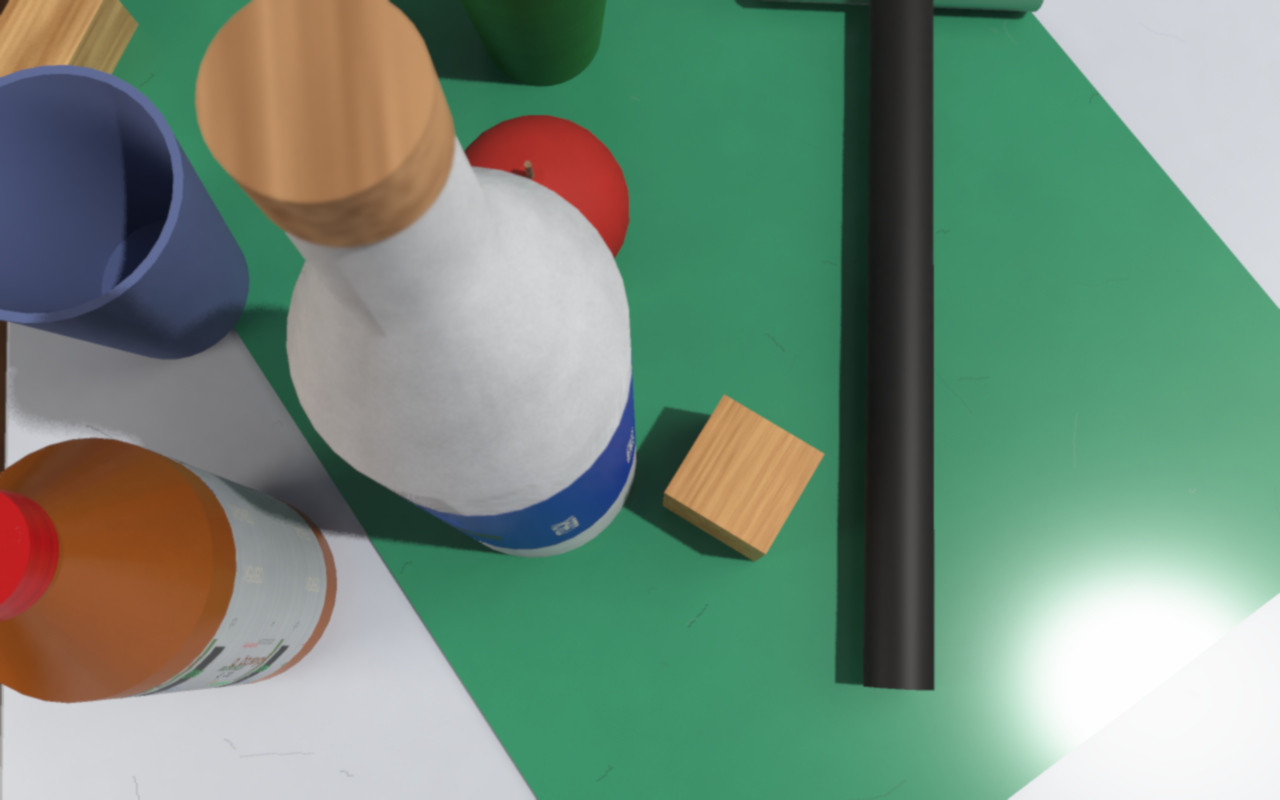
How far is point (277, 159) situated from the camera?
0.15 metres

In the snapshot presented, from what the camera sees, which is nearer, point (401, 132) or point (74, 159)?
point (401, 132)

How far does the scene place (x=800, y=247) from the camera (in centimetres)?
45.9

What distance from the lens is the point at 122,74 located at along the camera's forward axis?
0.47 meters

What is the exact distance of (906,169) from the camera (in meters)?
0.44

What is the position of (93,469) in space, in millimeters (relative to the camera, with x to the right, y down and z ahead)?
(-139, 18, 300)

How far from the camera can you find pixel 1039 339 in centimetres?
45.1

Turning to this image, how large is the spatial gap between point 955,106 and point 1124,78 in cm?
7.0

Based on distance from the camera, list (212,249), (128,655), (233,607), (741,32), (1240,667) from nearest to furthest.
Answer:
(128,655) < (233,607) < (212,249) < (1240,667) < (741,32)

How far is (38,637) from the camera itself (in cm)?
28.1

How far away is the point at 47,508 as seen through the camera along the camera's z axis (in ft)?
0.91

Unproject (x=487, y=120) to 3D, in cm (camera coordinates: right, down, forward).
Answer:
(-6.1, -11.2, 47.0)

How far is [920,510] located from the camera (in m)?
0.41

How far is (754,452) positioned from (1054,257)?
0.500 ft

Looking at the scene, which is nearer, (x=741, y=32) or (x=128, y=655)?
(x=128, y=655)

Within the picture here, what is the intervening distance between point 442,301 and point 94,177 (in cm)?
28.7

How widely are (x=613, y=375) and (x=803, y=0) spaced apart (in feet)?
0.90

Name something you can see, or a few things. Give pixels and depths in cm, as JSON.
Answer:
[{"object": "cup", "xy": [108, 220], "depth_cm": 44.3}, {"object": "block", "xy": [741, 479], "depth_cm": 40.0}]
